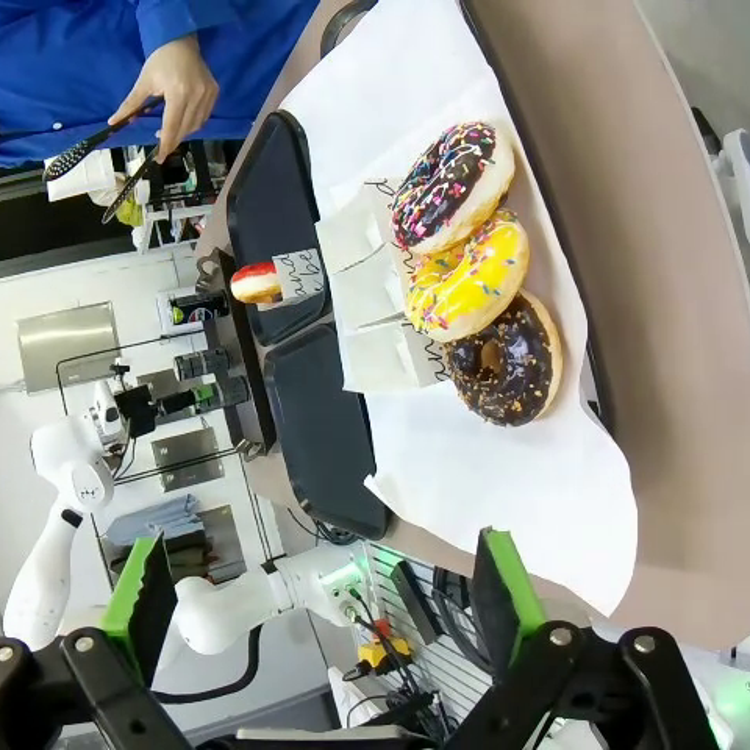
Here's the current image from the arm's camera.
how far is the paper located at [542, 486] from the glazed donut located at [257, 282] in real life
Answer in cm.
40.4 cm

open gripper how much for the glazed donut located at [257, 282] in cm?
4.8 cm

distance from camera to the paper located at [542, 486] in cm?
36.1 cm

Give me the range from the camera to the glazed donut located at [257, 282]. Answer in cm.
64.6 cm

